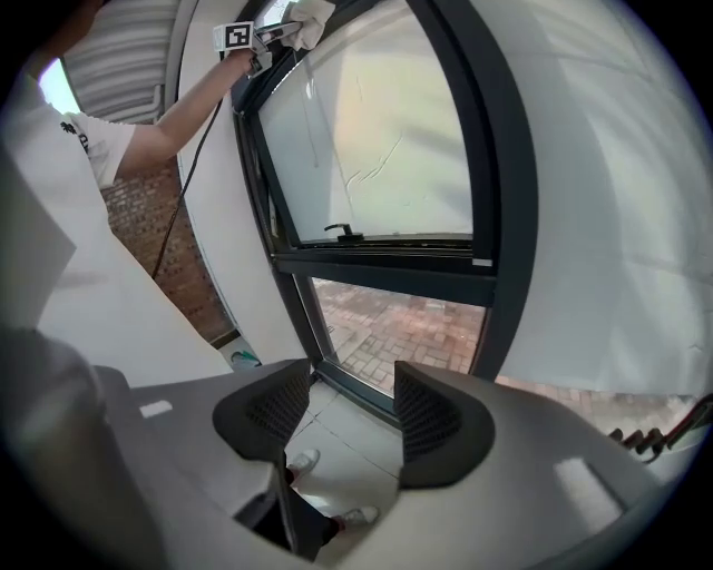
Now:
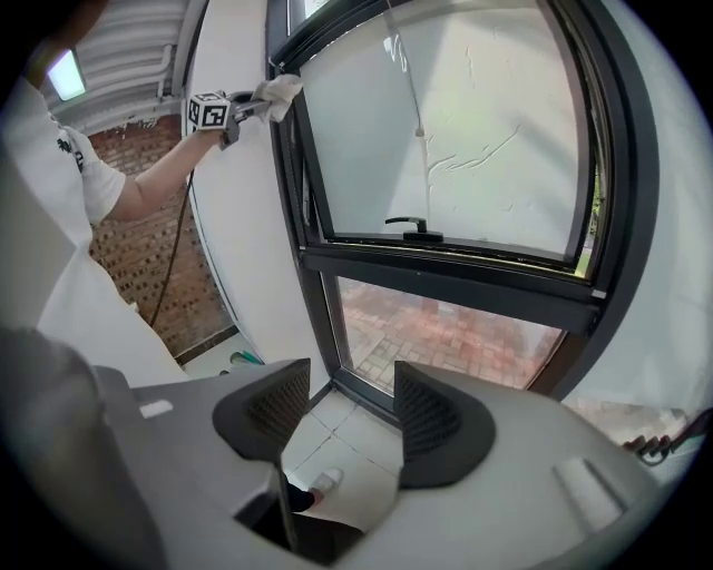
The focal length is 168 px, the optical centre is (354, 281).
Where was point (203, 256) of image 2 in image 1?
[205, 268]
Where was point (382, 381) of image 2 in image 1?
[365, 373]
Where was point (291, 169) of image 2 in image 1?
[258, 197]
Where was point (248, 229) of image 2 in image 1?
[232, 245]
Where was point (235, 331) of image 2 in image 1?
[237, 334]
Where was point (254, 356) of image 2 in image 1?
[252, 355]
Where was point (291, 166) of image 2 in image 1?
[258, 194]
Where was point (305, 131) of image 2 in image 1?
[266, 162]
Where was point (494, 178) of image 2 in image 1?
[392, 181]
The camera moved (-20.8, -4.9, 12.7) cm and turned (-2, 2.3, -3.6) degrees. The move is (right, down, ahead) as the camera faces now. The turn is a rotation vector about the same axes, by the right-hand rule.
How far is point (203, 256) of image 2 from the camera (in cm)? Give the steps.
Match in image 1: (205, 268)
Lens distortion: too large to triangulate
Depth by eye ~ 119.1 cm
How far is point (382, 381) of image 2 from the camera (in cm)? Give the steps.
Match in image 1: (365, 373)
Lens distortion: too large to triangulate
Depth by eye ~ 114.0 cm
